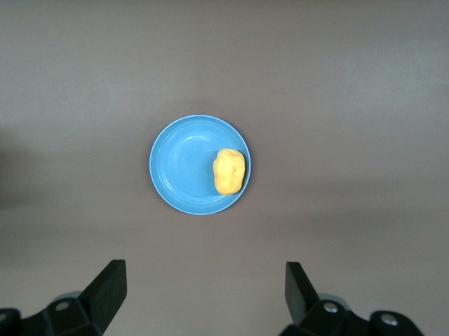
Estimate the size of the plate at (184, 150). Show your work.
True size ≈ 20.2 cm
Opposite edges: (149, 164), (250, 164)
Apparent size = 250 - 149 = 101 px
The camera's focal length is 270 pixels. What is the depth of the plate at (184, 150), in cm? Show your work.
Depth = focal length * true size / apparent size = 270 * 20.2 / 101 = 54.0 cm
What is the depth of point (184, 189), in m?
0.559
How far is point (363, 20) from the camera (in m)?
0.513
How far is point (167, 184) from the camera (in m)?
0.556
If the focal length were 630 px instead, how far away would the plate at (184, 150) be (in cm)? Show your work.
Depth = focal length * true size / apparent size = 630 * 20.2 / 101 = 126.0 cm
